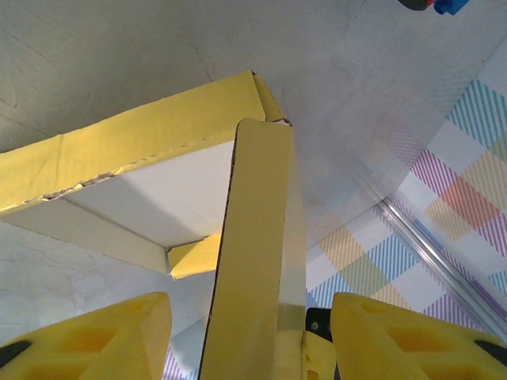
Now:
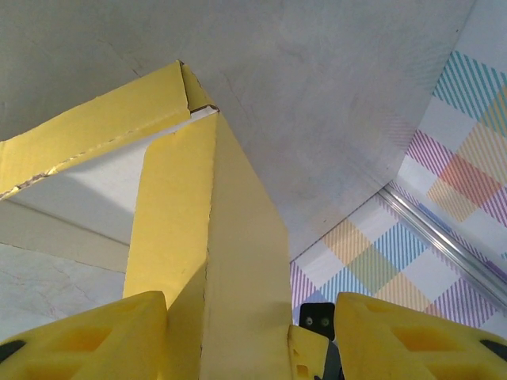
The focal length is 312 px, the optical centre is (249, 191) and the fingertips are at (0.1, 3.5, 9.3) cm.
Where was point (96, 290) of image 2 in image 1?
[114, 278]
